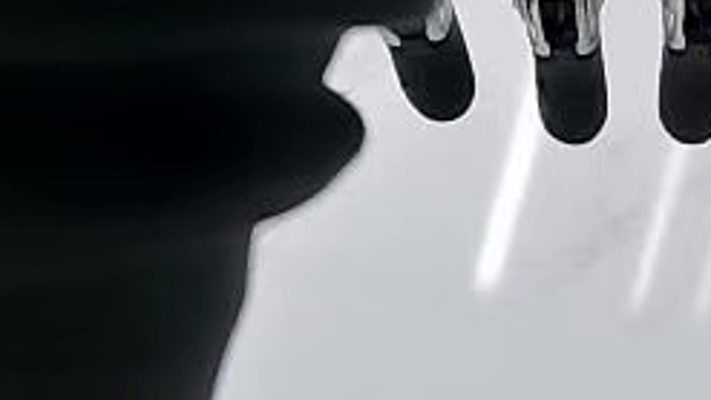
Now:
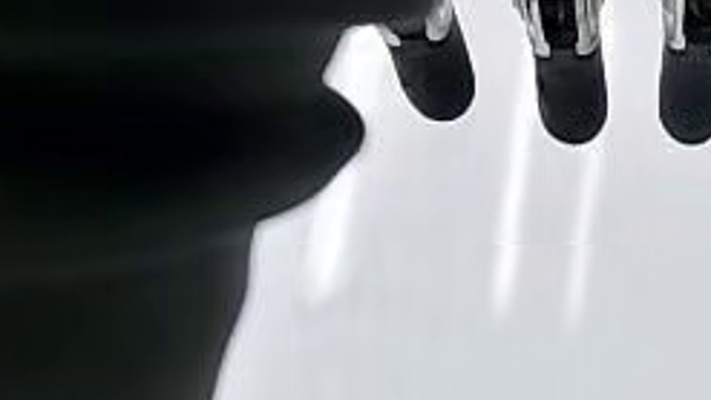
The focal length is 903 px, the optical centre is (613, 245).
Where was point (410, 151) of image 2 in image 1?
[597, 317]
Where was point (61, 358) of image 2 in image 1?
on the gripper
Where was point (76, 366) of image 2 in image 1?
on the gripper
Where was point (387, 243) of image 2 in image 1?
[570, 395]
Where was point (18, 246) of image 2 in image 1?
on the gripper
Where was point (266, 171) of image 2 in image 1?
on the gripper
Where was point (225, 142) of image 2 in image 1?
on the gripper
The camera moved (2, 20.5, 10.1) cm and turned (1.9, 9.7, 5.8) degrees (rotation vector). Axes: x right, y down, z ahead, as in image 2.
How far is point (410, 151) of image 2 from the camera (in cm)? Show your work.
Same point in image 1: (597, 317)
Lens distortion: small
Without the rotation = (597, 317) rotated by (-1.9, -9.7, -5.8) degrees = (451, 358)
Shift in y = 358 - 151 = 207 px
Pixels from centre = 358 - 245 = 113 px
Depth = (focal length · move down - pixels from centre · move ahead) / shift = (903 · 20.5 - 113 · 10.1) / 207 = (18511.5 - 1141.3) / 207 = 17370.2 / 207 = 83.9 cm
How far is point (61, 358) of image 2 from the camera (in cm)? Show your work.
Same point in image 1: it moves with the camera, so can't triangulate
Depth by eye ≈ 6.1 cm
